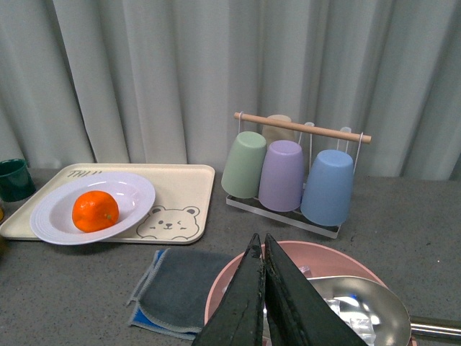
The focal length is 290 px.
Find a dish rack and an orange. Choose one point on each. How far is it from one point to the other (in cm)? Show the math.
Dish rack: at (293, 218), depth: about 53.8 cm
Orange: at (95, 210), depth: about 49.5 cm
Gap across the image: about 35.3 cm
Depth gap = 53.8 - 49.5 = 4.3 cm
Total distance = sqrt(gap across the image^2 + depth gap^2) = sqrt(35.3^2 + 4.3^2) = 35.6 cm
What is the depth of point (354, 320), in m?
0.29
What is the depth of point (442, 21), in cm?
52.9
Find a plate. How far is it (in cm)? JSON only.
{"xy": [133, 192], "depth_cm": 62.5}
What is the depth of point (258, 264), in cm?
8.3
